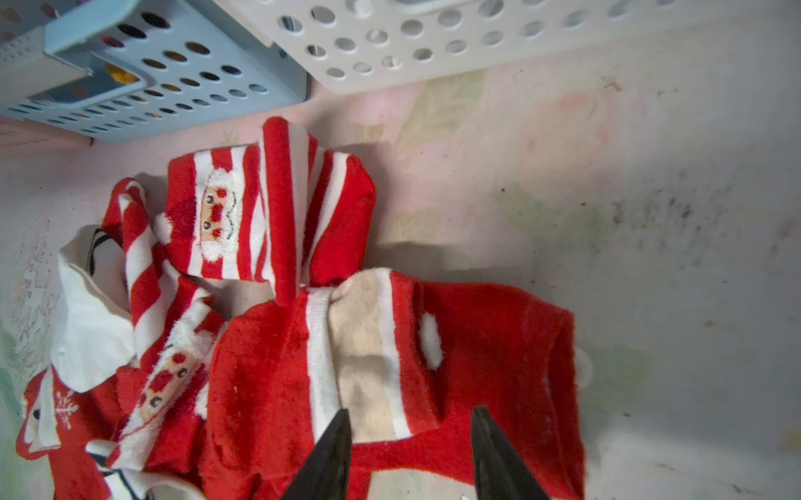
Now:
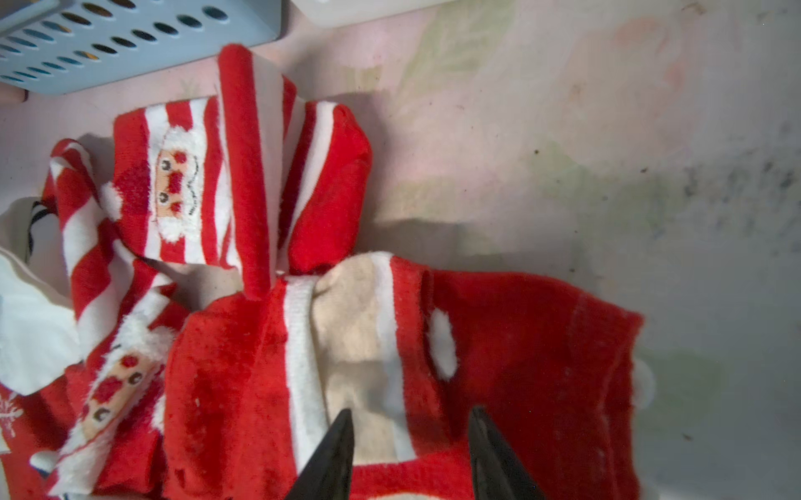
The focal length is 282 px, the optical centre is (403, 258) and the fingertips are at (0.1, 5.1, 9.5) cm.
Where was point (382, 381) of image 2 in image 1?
[383, 370]
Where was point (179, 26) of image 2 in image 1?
[229, 96]
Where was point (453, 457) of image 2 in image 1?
[441, 435]
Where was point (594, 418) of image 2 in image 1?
[541, 391]
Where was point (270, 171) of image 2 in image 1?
[298, 206]
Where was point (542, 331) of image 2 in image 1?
[505, 328]
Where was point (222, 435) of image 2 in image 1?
[252, 420]
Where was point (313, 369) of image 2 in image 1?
[329, 360]
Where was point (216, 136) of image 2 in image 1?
[256, 179]
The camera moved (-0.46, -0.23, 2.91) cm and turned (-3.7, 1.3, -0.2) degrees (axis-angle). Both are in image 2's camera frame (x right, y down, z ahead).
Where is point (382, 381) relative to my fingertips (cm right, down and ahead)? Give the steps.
Match in image 1: (383, 370)
Lens distortion: small
With the camera's turn undone = (383, 370) rotated by (3.7, -1.3, 0.2) degrees = (377, 350)
Disparity in y = 350 − 381 = -31 px
Pixels from centre = 350 − 258 = 92 px
Depth = (focal length × move down − pixels from centre × move ahead) / disparity = (282 × (-0.23) − 92 × 2.91) / (-31) = (-64.86 − 267.72) / (-31) = -332.58 / (-31) = 10.7 cm
Right of the camera ≈ -0.8 cm
Down from the camera ≈ 4.3 cm
From the fingertips = (right, down, depth) − fingertips = (-0.8, 4.3, 10.7) − (0.1, 5.1, 9.5) = (-0.9, -0.8, 1.2) cm
Would closing now pinch that exact spot? maybe
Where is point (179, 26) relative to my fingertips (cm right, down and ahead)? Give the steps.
Match in image 1: (229, 96)
Lens distortion: small
With the camera's turn undone = (229, 96) rotated by (3.7, -1.3, 0.2) degrees = (213, 67)
Disparity in y = 67 − 26 = 41 px
Pixels from centre = 67 − 258 = -191 px
Depth = (focal length × move down − pixels from centre × move ahead) / disparity = (282 × (-0.23) − (-191) × 2.91) / 41 = (-64.86 − (-555.81)) / 41 = 490.95 / 41 = 12.0 cm
Right of the camera ≈ -9.6 cm
Down from the camera ≈ -9.3 cm
From the fingertips = (right, down, depth) − fingertips = (-9.6, -9.3, 12.0) − (0.1, 5.1, 9.5) = (-9.7, -14.4, 2.5) cm
Would closing now pinch that exact spot? no
